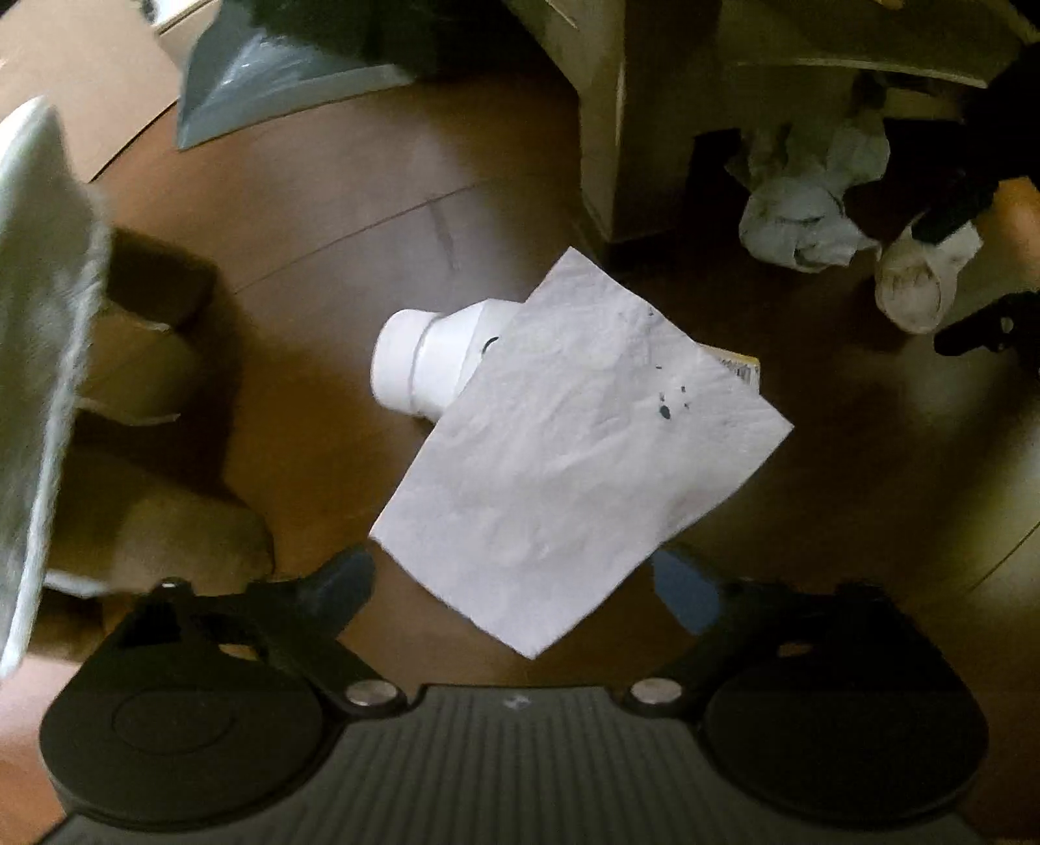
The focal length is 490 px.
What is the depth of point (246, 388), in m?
0.221
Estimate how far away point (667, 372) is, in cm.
12.5
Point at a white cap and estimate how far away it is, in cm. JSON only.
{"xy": [403, 364], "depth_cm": 16.7}
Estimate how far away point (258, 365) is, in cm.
22.3
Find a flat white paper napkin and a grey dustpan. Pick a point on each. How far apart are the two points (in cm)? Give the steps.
Flat white paper napkin: pixel (579, 449), depth ≈ 13.4 cm
Grey dustpan: pixel (273, 78), depth ≈ 29.1 cm
Offset in the image plane ≈ 37.4 cm
Depth offset = 29.1 − 13.4 = 15.7 cm
Distance = √(offset in the image plane² + depth offset²) = √(37.4² + 15.7²) = 40.6 cm
